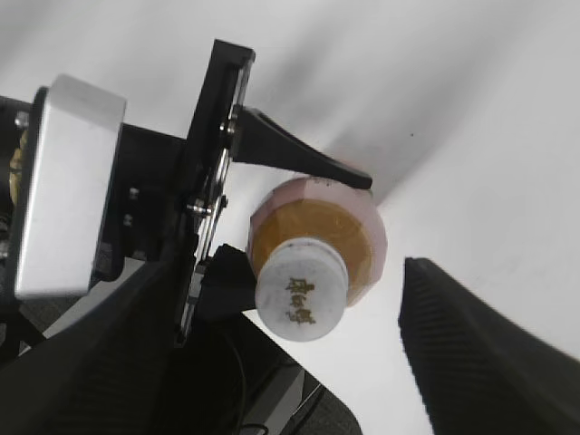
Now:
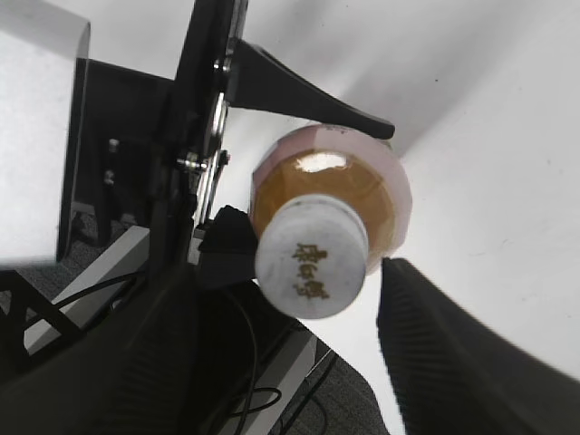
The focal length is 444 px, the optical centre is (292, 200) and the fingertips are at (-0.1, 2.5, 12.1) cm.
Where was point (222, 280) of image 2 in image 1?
[219, 313]
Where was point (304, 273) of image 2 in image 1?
[296, 302]
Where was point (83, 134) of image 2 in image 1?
[112, 186]
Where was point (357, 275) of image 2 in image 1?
[339, 304]
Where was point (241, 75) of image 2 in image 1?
[243, 137]
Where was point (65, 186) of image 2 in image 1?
[100, 229]
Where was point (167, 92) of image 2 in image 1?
[180, 150]
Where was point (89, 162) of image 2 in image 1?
[112, 207]
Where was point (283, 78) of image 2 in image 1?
[278, 139]
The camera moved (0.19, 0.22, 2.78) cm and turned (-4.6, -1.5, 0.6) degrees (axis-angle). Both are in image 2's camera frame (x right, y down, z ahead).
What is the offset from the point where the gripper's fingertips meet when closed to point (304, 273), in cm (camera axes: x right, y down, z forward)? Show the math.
Match in image 1: (296, 302)
Lens distortion: small
With the camera's turn undone = (296, 302) rotated by (4.6, 1.5, -0.6) degrees = (308, 265)
Parallax in y = 265 − 273 = -8 px, too small to triangulate
Depth ≈ 10.7 cm
Right of the camera = (x − centre x) × depth ÷ focal length = (304 − 292) × 10.7 ÷ 444 = 0.3 cm
Down from the camera = (y − centre y) × depth ÷ focal length = (273 − 200) × 10.7 ÷ 444 = 1.8 cm
Offset = (right, down, depth) − fingertips = (0.3, 1.8, 10.7) − (-0.1, 2.5, 12.1) = (0.4, -0.7, -1.4) cm
Between the fingers? maybe
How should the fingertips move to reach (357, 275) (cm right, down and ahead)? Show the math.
Match in image 1: (339, 304)
Lens distortion: small
With the camera's turn undone = (339, 304) rotated by (4.6, 1.5, -0.6) degrees = (351, 267)
Parallax in y = 267 − 275 = -8 px, too small to triangulate
Depth ≈ 10.7 cm
Right of the camera = (x − centre x) × depth ÷ focal length = (357 − 292) × 10.7 ÷ 444 = 1.6 cm
Down from the camera = (y − centre y) × depth ÷ focal length = (275 − 200) × 10.7 ÷ 444 = 1.8 cm
Offset = (right, down, depth) − fingertips = (1.6, 1.8, 10.7) − (-0.1, 2.5, 12.1) = (1.7, -0.7, -1.4) cm
Between the fingers? maybe
